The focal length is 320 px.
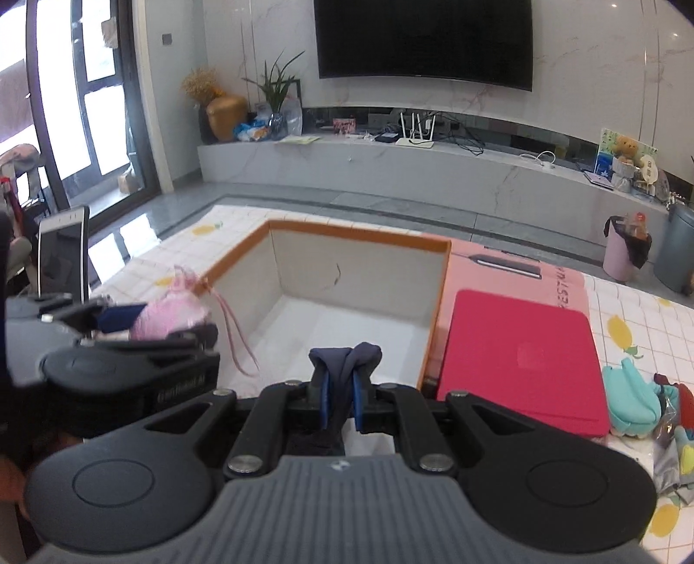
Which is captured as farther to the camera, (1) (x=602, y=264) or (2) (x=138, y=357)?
(1) (x=602, y=264)

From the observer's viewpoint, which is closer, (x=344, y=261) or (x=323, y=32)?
(x=344, y=261)

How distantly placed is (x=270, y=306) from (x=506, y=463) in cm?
37.6

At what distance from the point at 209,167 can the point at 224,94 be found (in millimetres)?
570

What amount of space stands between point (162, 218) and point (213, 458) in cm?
216.3

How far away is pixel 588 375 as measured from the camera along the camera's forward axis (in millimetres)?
165

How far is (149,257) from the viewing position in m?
0.557

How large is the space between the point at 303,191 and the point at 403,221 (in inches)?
28.16

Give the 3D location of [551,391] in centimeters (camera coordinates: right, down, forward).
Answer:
(12.7, 6.0, 16.2)

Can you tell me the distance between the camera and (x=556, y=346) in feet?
0.620

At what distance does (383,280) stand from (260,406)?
0.291 metres

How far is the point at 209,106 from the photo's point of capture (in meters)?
1.871

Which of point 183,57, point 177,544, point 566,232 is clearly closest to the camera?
point 177,544

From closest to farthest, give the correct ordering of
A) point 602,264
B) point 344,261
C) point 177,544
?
point 177,544, point 344,261, point 602,264

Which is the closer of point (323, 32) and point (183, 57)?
point (323, 32)

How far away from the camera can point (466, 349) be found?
7.72 inches

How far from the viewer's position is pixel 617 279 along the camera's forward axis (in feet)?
3.414

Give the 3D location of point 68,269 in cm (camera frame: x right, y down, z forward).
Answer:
(-38.3, -3.3, 33.3)

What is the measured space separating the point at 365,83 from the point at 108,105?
215.9 cm

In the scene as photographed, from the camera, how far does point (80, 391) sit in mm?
72

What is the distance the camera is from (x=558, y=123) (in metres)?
1.250

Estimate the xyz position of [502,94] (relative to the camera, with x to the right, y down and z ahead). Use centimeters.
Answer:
(83.2, -103.2, 131.0)

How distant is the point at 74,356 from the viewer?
0.317ft
